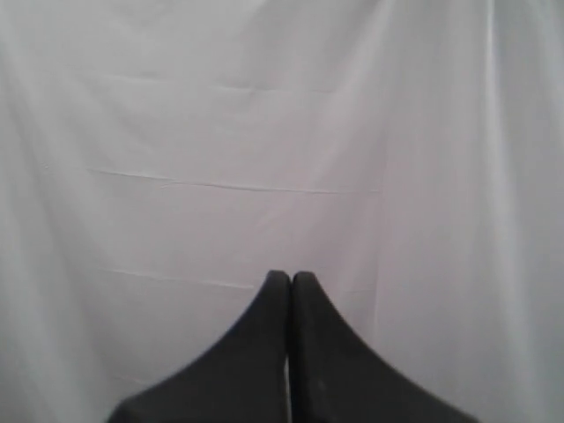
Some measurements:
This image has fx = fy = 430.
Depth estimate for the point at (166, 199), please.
about 108.8 centimeters
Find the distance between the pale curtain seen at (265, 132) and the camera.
about 107.1 centimeters
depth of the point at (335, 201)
about 108.0 centimeters
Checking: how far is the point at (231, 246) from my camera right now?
about 109.6 centimeters
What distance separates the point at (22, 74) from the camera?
about 105.4 centimeters
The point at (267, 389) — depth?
about 6.2 centimeters
